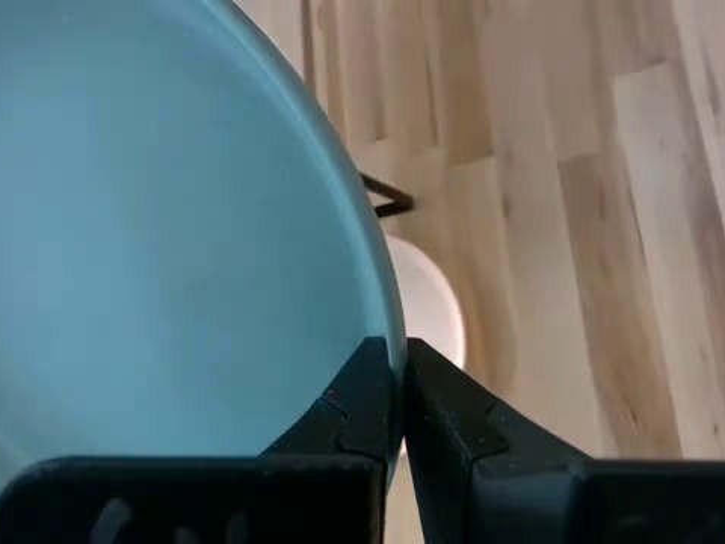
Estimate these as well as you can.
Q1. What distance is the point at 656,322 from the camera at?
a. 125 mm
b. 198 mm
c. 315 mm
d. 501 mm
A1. c

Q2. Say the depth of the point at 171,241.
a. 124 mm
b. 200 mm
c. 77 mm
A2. a

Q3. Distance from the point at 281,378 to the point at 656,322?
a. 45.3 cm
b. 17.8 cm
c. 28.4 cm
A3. c

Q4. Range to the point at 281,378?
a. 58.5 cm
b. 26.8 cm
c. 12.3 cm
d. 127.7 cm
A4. c

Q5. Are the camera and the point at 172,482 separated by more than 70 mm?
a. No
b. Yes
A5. a

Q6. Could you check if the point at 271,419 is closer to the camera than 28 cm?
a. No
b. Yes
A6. b

